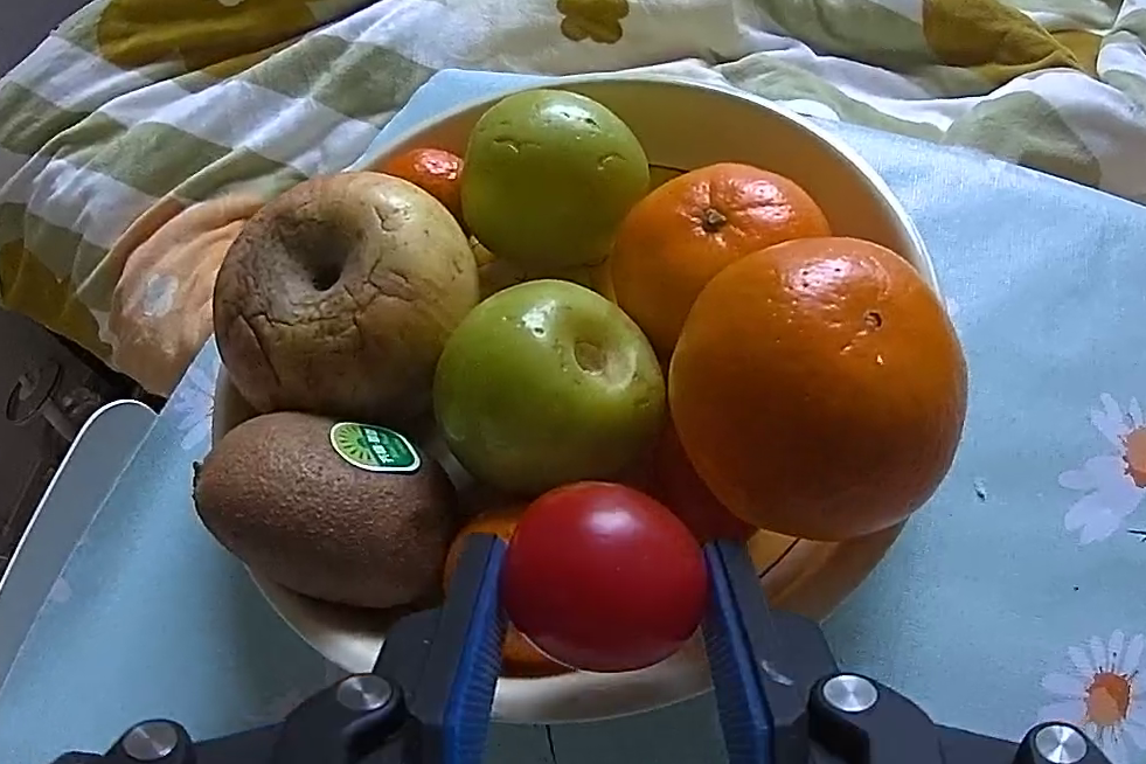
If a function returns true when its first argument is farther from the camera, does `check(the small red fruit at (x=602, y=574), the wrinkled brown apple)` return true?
no

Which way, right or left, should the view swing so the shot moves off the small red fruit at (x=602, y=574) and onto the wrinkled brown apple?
left

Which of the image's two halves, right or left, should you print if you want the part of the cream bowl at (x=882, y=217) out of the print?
left

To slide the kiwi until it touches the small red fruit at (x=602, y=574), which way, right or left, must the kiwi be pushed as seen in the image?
right

